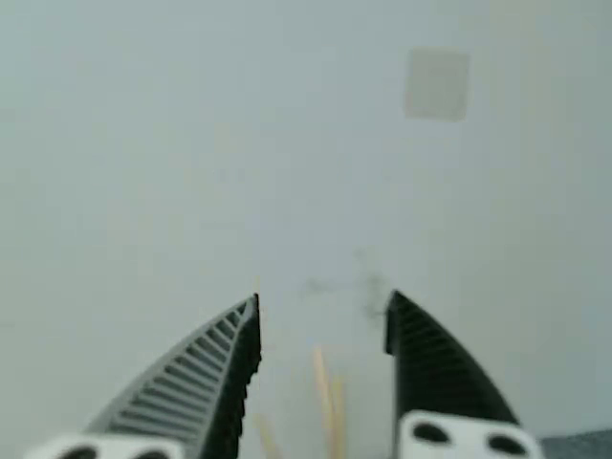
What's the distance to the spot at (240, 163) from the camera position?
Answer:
0.345 m.
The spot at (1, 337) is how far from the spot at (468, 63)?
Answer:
Roughly 0.429 m in a straight line.
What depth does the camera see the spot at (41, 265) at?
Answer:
About 0.333 m from the camera.
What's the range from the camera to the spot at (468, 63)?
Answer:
Looks like 0.351 m.
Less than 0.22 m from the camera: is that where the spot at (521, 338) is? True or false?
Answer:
false
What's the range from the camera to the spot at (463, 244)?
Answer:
0.376 m or so.
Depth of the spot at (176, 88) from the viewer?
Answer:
It's about 0.329 m away.
